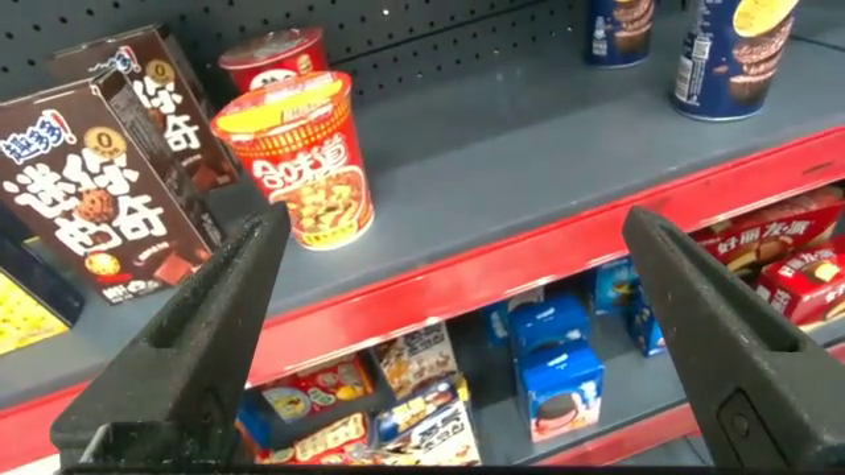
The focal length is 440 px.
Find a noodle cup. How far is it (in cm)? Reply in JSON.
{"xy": [297, 157], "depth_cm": 26.0}
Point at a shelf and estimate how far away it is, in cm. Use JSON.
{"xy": [530, 145], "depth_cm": 38.0}
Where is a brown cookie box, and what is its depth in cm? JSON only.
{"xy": [91, 185], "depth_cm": 26.2}
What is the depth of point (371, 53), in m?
0.482
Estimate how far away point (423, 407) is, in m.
0.489
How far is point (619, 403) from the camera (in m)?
0.586
